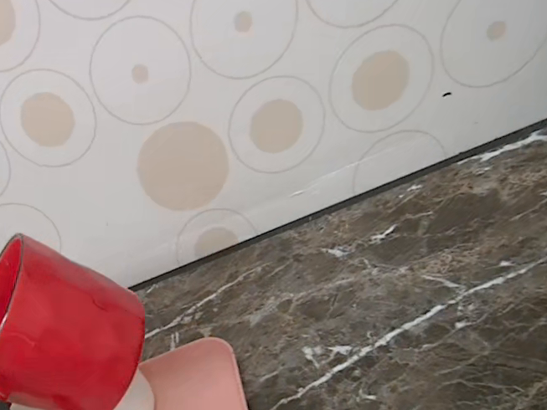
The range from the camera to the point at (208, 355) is 53.6cm.
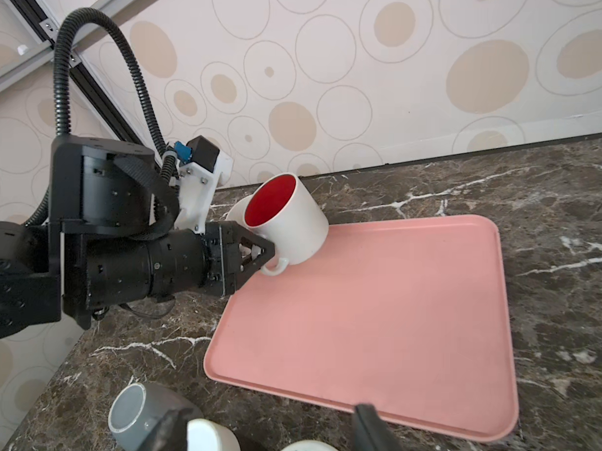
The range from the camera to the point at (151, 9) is 59.1cm.
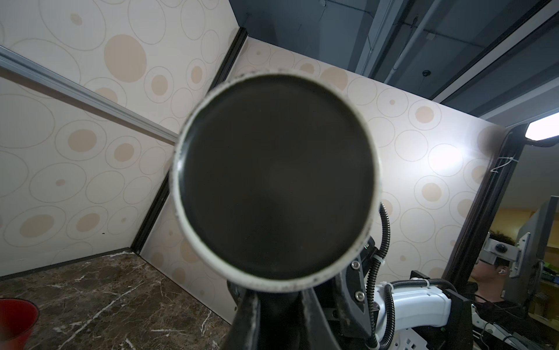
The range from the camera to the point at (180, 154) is 6.9cm.
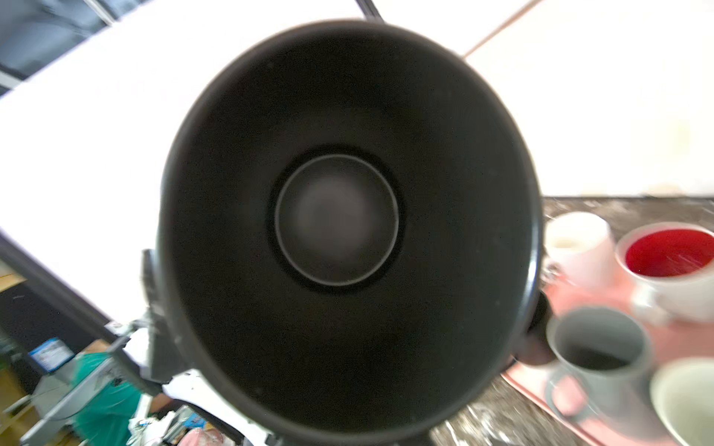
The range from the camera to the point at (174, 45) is 60.1cm.
